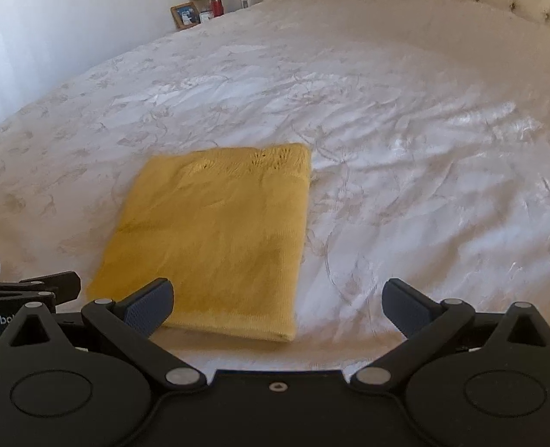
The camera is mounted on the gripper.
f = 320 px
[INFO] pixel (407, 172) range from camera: 33.1 cm.
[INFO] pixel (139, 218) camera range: 29.3 cm.
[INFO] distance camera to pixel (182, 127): 46.5 cm.
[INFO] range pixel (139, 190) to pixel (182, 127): 17.8 cm.
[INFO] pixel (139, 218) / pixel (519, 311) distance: 30.3 cm.
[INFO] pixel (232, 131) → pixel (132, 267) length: 25.6 cm.
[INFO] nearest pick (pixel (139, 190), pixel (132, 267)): Pixel (132, 267).
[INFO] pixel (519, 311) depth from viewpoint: 6.8 cm.
